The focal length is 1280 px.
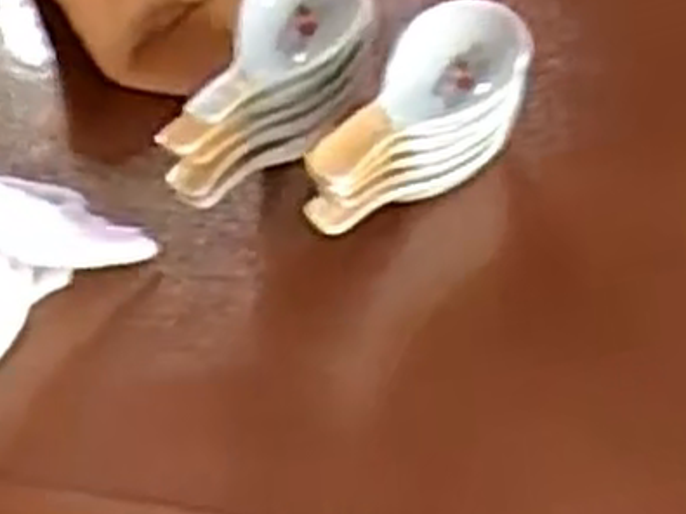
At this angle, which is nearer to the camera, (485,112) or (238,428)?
(238,428)

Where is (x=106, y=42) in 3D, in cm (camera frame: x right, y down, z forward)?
(-9.6, -8.7, 53.0)

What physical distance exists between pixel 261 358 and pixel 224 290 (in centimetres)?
3.7

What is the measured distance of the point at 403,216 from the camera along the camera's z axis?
0.50m

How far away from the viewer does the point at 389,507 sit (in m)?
0.42

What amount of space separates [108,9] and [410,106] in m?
0.13

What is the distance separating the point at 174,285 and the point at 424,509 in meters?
0.13

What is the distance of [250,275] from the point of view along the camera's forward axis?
48.1 cm

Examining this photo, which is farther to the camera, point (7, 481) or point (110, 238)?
point (110, 238)

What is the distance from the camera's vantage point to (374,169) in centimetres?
44.5

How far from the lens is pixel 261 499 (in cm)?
41.7

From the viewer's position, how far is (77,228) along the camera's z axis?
0.48 m

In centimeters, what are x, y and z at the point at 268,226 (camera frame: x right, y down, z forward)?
(-2.9, -1.2, 49.8)

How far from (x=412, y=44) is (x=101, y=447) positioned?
0.19 metres

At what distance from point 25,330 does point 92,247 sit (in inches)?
1.57

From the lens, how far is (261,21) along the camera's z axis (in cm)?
49.4

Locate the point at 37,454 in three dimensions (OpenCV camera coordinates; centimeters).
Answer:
(-10.1, 6.5, 42.9)

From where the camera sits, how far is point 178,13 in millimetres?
551

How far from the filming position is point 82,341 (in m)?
0.47

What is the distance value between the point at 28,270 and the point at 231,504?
0.12 metres
